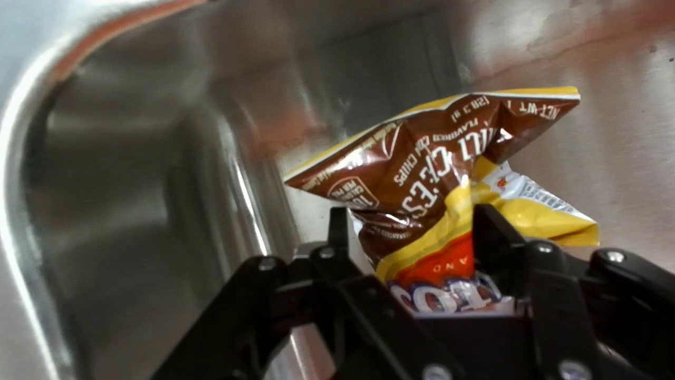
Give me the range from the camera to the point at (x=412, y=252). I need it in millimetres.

155 mm

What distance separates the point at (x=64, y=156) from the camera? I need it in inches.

4.5 in

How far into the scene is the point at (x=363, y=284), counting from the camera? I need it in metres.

0.097 m

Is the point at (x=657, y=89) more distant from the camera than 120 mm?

Yes

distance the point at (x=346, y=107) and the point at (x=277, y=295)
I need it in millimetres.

124 mm

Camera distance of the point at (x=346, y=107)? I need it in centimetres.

20.6 cm

